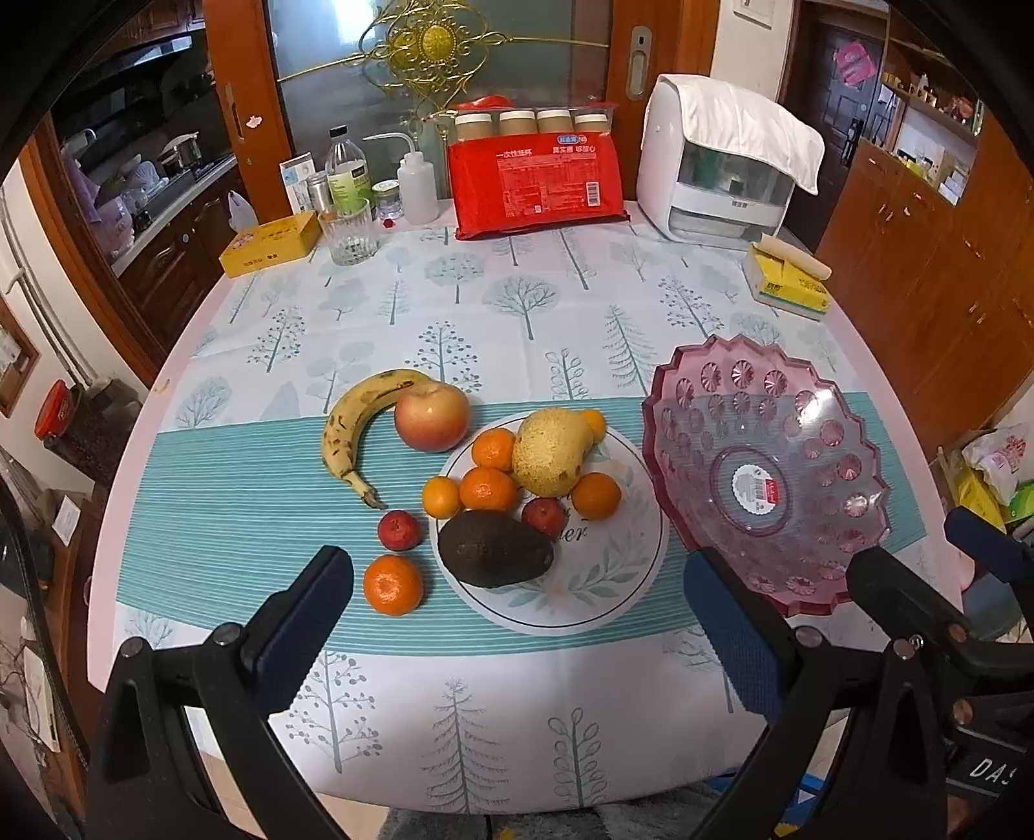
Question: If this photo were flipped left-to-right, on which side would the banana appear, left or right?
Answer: right

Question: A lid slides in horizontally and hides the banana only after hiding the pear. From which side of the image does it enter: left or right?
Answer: right

